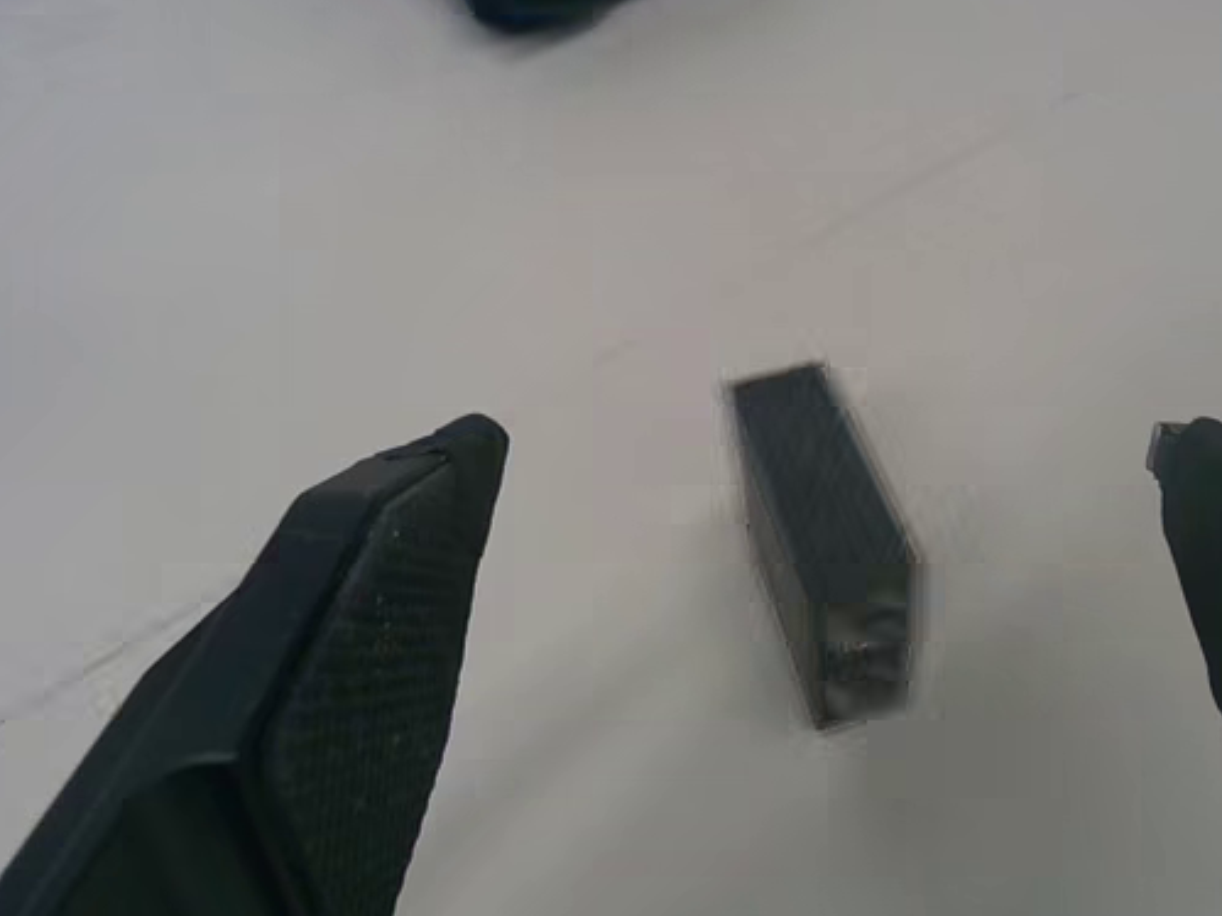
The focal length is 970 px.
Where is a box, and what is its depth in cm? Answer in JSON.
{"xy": [821, 537], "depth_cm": 15.5}
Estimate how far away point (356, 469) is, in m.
0.083
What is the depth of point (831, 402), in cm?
17.1
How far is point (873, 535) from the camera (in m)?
0.154
